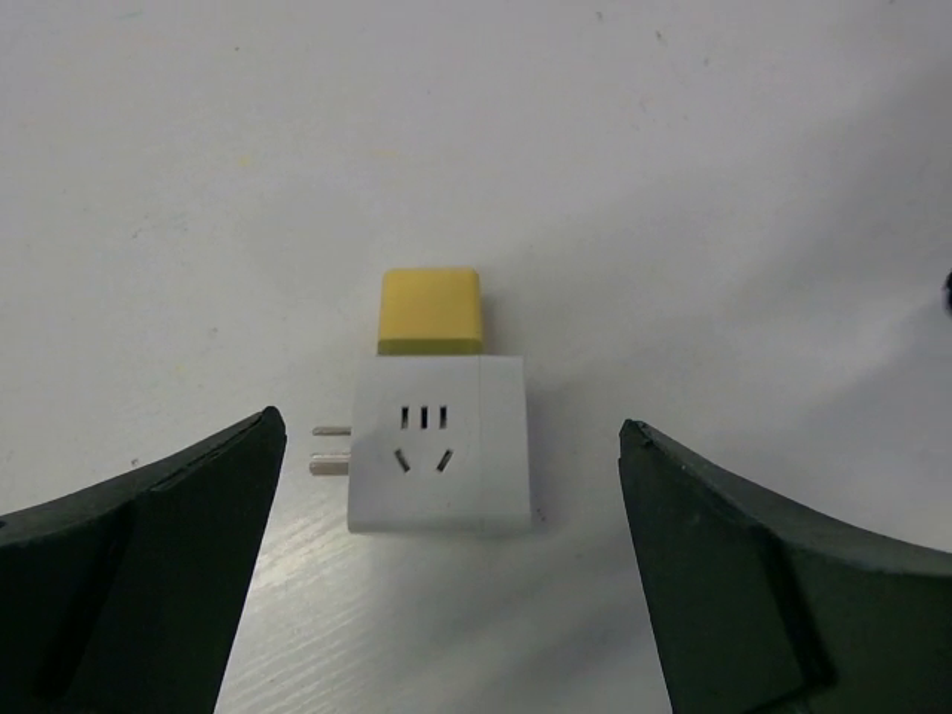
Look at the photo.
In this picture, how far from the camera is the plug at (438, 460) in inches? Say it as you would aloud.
Seven inches.

